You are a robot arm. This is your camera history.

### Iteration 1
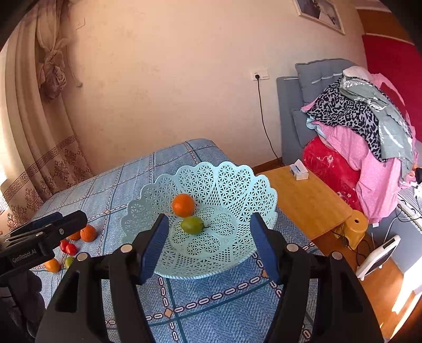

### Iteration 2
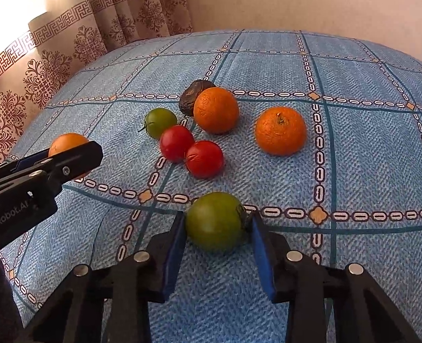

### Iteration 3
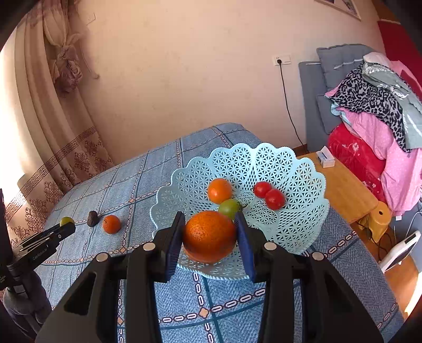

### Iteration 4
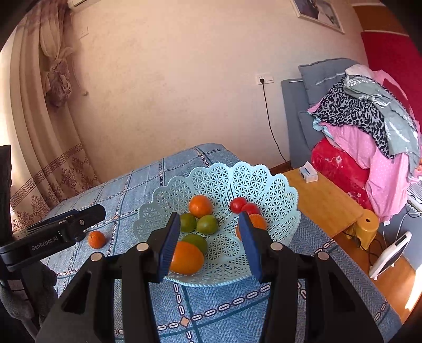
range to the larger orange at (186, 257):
14 cm
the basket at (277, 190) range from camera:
22 cm
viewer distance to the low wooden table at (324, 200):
73 cm
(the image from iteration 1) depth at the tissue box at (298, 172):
93 cm
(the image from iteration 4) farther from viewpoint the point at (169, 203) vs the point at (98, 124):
the point at (98, 124)
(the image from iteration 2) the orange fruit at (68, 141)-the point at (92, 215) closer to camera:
the orange fruit at (68, 141)
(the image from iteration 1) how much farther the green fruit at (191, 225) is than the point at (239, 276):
6 cm
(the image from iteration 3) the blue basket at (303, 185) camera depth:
19 cm
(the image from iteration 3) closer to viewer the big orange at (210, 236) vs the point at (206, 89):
the big orange at (210, 236)
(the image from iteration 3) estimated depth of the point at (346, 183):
67 cm
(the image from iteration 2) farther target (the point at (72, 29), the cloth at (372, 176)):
the point at (72, 29)
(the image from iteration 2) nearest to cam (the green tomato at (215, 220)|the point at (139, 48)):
the green tomato at (215, 220)
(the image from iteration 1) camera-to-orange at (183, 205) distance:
25 cm
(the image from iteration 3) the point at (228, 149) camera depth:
28 cm
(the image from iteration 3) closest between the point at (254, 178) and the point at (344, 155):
the point at (254, 178)
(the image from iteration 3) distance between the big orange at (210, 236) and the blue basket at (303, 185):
16 cm
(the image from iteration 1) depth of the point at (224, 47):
96 cm
